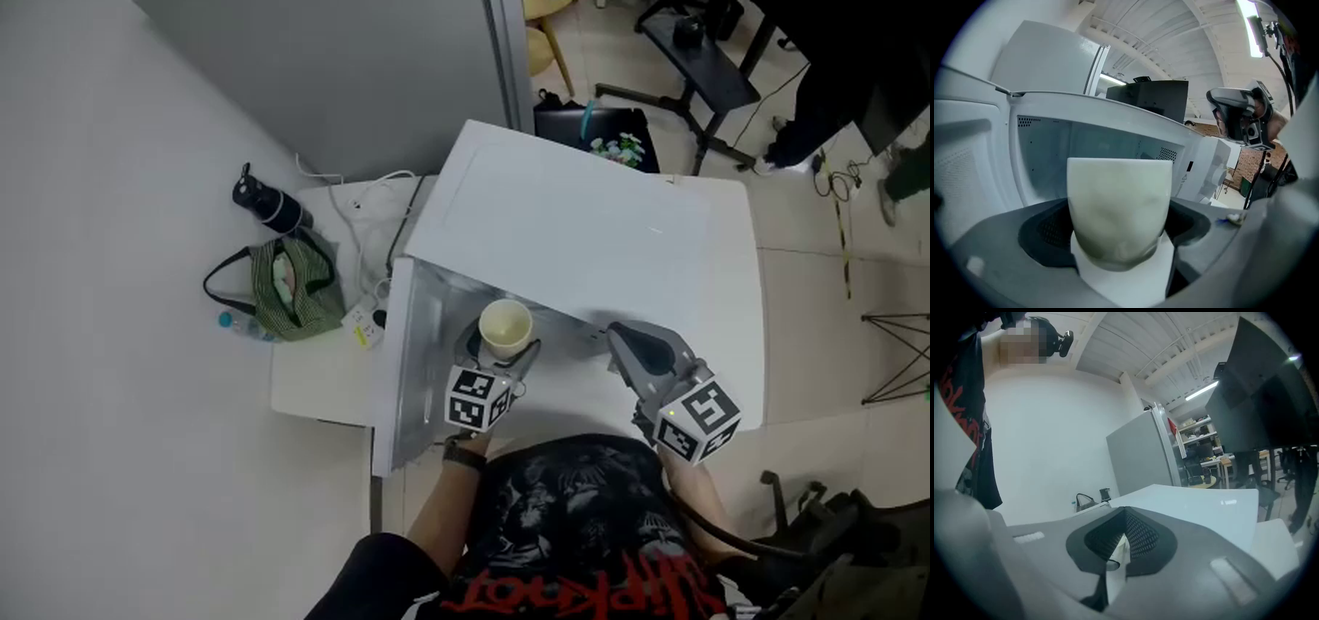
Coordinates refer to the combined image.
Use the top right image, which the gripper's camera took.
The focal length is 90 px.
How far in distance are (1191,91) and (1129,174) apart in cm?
378.5

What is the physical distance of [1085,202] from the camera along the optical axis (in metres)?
0.062

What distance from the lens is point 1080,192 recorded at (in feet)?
0.205

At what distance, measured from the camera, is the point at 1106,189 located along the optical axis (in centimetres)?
6.2

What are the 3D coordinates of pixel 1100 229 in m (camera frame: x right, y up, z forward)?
(-0.022, -0.065, 0.063)

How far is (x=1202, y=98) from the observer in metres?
2.353

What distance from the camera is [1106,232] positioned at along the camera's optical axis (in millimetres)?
63

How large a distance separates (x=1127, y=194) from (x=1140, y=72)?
3.298 metres

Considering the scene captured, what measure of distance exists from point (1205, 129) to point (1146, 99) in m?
4.336

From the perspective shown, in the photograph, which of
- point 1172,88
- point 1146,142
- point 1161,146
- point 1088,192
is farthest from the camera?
point 1172,88

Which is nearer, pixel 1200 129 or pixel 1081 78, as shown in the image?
pixel 1081 78

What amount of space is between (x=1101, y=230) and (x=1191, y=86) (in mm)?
3590

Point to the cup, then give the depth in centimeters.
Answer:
(1117, 207), 6.2 centimeters

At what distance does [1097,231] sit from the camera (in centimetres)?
6.3

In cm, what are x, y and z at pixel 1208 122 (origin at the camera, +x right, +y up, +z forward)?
(393.0, 147.1, 335.1)

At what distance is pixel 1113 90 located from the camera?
1.265 meters

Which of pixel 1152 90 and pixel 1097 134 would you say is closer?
pixel 1097 134

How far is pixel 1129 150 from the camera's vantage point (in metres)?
0.424
